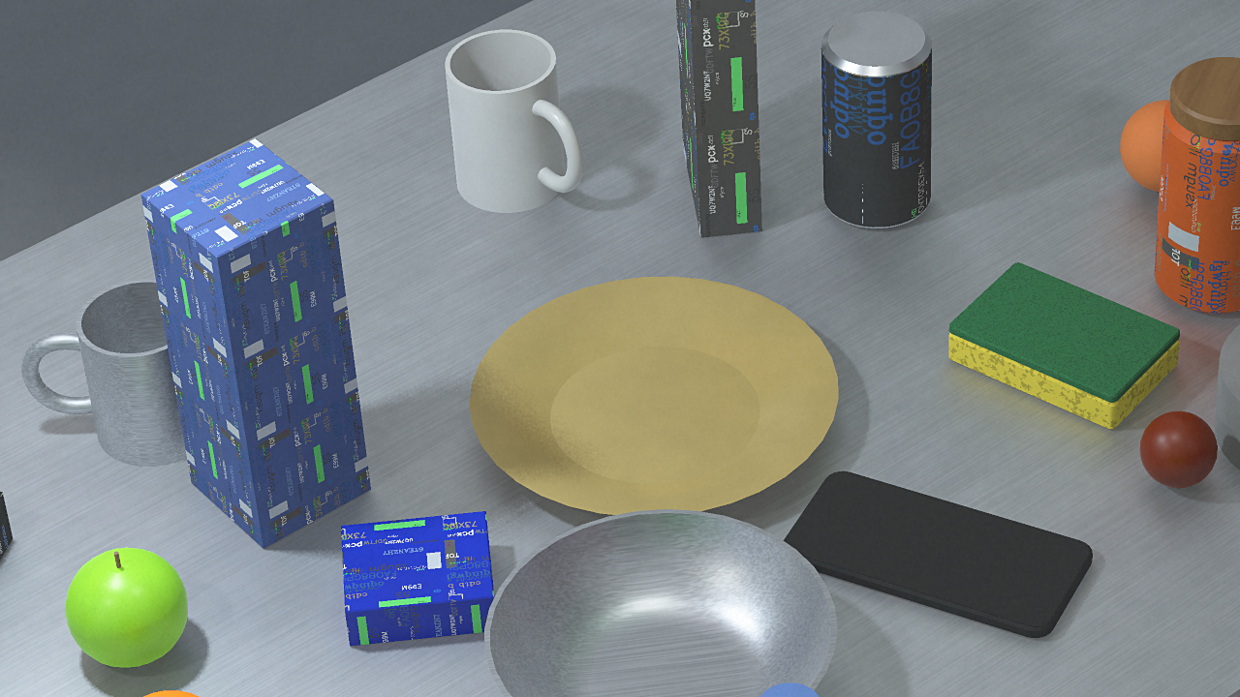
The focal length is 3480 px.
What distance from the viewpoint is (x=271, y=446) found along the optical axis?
190.1cm

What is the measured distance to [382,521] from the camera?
1.951 meters

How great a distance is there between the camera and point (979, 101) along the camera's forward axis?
2229 millimetres

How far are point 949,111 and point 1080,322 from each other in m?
0.257

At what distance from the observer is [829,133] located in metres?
2.102

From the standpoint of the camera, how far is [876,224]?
2124 millimetres

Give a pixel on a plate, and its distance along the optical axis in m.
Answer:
(654, 396), 2.016 m

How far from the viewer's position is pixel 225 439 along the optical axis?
6.266ft

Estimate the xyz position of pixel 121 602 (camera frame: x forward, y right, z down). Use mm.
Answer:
(1832, -263, 134)

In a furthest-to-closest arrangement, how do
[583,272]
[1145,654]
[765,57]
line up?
[765,57]
[583,272]
[1145,654]

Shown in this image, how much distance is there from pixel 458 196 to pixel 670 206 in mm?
134

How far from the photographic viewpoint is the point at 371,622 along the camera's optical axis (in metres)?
1.865

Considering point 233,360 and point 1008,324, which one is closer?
point 233,360

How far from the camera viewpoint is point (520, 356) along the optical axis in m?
2.032

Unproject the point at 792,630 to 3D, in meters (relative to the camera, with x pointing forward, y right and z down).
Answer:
(1.840, 0.091, 0.149)

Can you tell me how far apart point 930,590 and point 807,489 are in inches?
4.44

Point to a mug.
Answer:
(509, 122)

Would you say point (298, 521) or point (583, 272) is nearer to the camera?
point (298, 521)

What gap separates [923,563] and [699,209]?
32.7 cm
